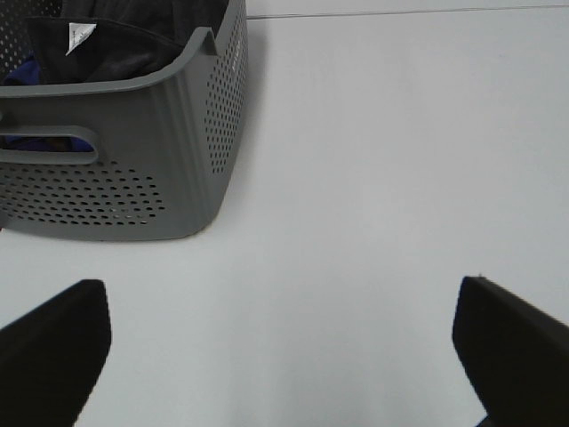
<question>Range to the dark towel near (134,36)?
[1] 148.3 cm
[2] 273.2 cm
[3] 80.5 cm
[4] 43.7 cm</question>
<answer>4</answer>
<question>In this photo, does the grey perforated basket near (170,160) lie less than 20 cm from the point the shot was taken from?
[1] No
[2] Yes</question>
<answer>1</answer>
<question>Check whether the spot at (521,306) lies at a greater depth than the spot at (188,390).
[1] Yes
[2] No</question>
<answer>2</answer>
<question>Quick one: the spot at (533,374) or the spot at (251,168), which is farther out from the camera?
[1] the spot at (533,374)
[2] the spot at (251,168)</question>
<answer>2</answer>
